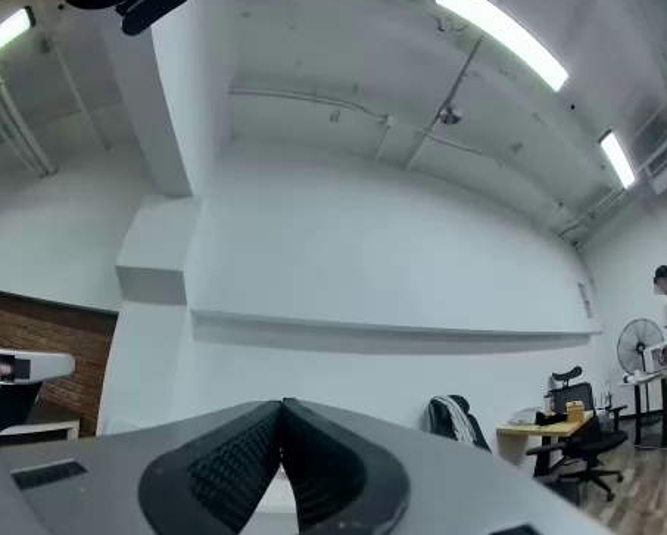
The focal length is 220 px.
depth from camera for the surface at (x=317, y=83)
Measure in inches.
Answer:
Around 62.8 in.
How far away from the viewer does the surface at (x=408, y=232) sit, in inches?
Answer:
Estimated at 67.3 in.
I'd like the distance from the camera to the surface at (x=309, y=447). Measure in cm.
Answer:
Roughly 7.4 cm.
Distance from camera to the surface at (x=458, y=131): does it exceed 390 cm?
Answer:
no
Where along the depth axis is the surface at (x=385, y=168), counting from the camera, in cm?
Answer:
I'd estimate 207.0 cm.
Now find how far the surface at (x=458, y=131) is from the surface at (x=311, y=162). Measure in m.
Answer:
Just about 1.485 m.
